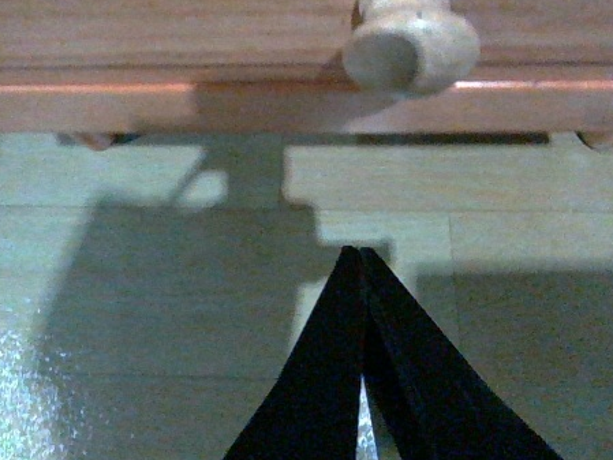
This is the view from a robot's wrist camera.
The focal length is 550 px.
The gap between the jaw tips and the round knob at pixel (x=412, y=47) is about 0.042m.
